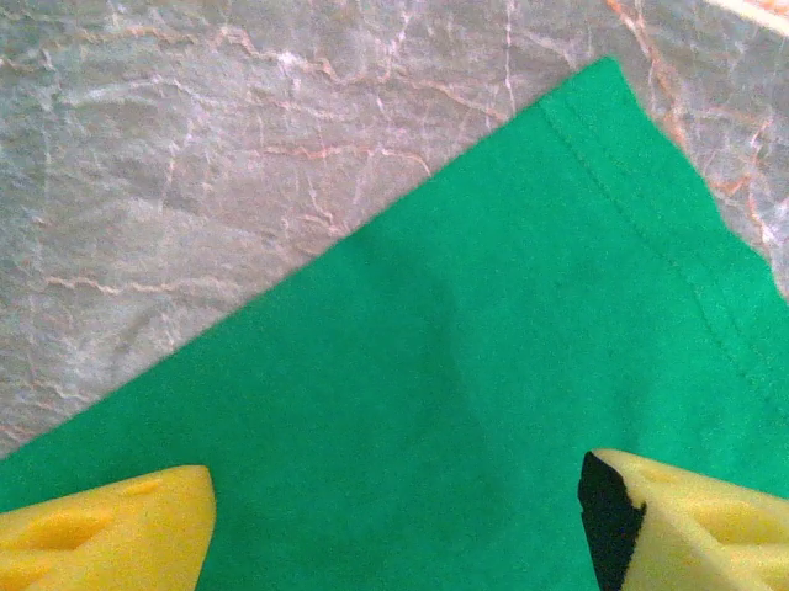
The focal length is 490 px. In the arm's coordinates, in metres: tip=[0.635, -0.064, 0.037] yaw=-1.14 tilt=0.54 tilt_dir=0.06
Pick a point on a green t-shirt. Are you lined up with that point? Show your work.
Green t-shirt: pixel (392, 415)
Going straight down, the gripper lands at: (381, 454)
Gap right in the image ~ 0.003 m
Gap up in the image ~ 0.009 m
Image right, in the arm's axes = (cos(yaw), sin(yaw)) = (cos(-1.14), sin(-1.14)) = (0.418, -0.909)
Image up, in the arm's axes = (-sin(yaw), cos(yaw)) = (0.909, 0.418)
Move = gap right * image right + gap up * image up = 0.003 * (0.418, -0.909) + 0.009 * (0.909, 0.418) = (0.009, 0.001) m
Goal = tip + move = (0.635, -0.064) + (0.009, 0.001) = (0.644, -0.063) m
Length of the move = sqrt(0.009**2 + 0.001**2) = 0.009 m
Lined up (within 0.02 m)? 0.009 < 0.02, so yes
